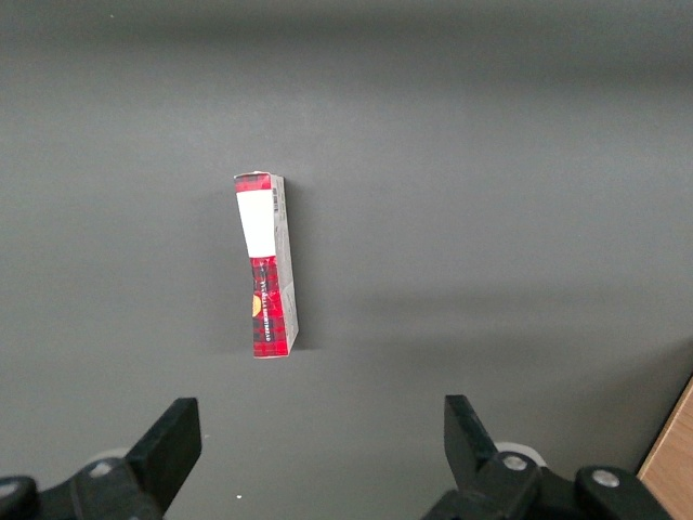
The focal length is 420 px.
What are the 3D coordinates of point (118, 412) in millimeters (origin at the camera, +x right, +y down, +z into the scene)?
(-320, 203, 578)

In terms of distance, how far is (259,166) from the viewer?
520 mm

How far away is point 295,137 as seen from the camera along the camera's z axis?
50.4 centimetres

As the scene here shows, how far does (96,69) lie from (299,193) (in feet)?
0.90

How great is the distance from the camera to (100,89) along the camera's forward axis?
1.614 ft

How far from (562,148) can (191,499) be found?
2.306ft

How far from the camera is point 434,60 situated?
1.592 ft

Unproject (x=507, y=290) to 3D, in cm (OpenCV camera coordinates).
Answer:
(20.4, 3.3, 54.2)

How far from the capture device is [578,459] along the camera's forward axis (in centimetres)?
61.9

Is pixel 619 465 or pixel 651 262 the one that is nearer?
pixel 651 262

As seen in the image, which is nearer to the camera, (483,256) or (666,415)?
(483,256)

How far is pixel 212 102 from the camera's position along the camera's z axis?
49.5 cm

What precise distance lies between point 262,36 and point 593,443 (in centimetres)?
69.4

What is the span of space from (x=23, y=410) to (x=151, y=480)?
0.63m

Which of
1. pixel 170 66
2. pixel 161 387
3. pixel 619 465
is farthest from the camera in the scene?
pixel 619 465

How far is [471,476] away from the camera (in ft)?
0.35

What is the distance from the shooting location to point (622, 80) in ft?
1.61

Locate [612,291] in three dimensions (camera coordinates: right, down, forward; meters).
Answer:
(0.341, 0.034, 0.542)

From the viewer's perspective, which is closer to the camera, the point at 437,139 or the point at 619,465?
the point at 437,139

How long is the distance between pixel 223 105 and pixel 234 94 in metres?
0.02

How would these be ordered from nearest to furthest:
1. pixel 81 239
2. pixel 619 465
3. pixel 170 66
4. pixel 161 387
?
1. pixel 170 66
2. pixel 81 239
3. pixel 161 387
4. pixel 619 465

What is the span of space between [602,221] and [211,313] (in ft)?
1.68

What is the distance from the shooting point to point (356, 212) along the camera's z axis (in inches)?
20.52
